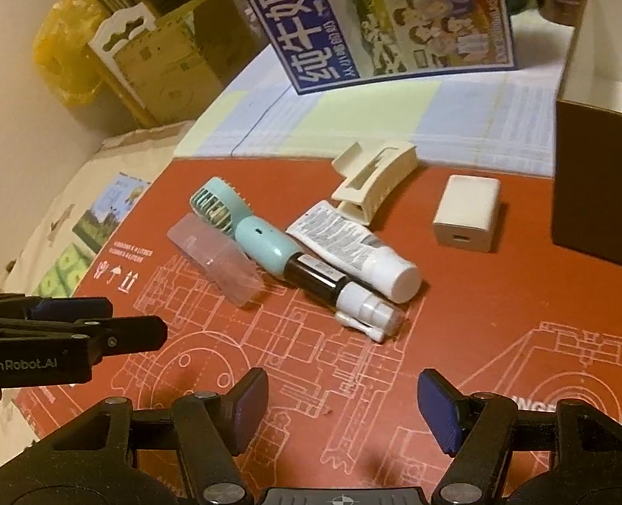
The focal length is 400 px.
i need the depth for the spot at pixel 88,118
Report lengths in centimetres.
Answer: 152.1 centimetres.
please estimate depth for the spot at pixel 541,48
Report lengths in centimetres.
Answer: 39.0 centimetres.
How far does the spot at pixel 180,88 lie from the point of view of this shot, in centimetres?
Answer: 123.5 centimetres.
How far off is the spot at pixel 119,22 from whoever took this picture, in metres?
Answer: 1.258 metres.
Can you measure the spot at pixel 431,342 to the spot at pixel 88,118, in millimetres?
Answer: 1779 millimetres.
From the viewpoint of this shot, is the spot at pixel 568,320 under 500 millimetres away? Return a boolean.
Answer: True
